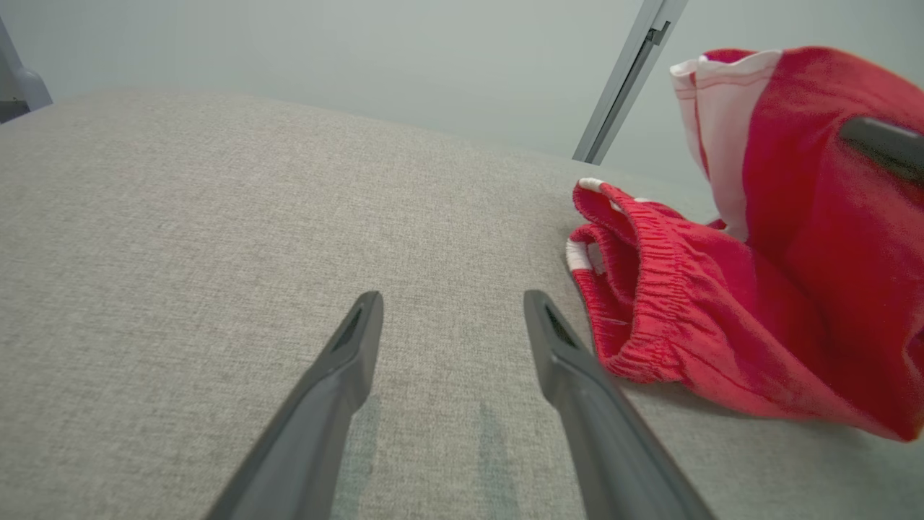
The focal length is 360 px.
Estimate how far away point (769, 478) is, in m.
0.153
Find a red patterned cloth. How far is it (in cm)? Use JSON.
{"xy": [759, 308], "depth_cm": 16.2}
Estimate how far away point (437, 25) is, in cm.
52.8
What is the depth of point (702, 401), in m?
0.172
